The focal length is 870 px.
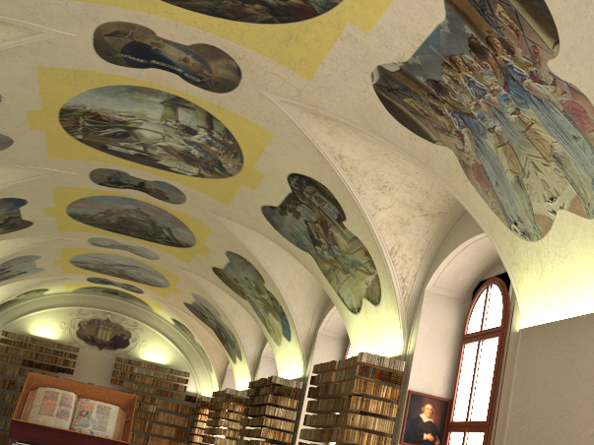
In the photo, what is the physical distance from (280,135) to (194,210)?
718 cm

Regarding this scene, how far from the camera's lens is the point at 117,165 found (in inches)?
807

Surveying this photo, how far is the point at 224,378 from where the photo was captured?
127ft

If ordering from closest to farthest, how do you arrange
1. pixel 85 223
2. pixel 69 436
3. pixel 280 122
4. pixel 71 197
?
1. pixel 69 436
2. pixel 280 122
3. pixel 71 197
4. pixel 85 223

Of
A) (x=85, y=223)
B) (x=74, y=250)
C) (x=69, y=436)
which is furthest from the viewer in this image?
(x=74, y=250)

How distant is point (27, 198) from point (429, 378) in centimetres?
1246

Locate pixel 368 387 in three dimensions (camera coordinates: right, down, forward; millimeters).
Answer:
(1308, 3002, 15741)

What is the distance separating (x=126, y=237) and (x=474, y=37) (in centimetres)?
1922

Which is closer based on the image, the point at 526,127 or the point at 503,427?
the point at 526,127

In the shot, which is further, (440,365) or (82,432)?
(440,365)

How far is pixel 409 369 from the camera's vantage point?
16089 mm

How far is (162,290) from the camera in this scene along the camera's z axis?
34700 mm

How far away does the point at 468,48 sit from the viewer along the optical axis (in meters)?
10.5

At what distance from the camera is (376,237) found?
53.0ft

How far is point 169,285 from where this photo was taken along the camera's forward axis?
108 ft

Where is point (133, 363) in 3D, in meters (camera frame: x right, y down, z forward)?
(-7.36, 6.37, 39.09)

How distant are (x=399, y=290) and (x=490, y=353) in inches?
88.1

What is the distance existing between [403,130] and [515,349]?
355 cm

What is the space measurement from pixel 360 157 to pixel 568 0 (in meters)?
6.62

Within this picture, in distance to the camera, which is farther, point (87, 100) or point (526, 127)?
point (87, 100)

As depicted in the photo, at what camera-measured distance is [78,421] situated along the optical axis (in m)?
9.37

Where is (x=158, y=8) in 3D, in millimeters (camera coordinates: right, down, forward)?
(-2005, -3086, 12818)

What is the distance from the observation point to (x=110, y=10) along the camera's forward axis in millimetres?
13053
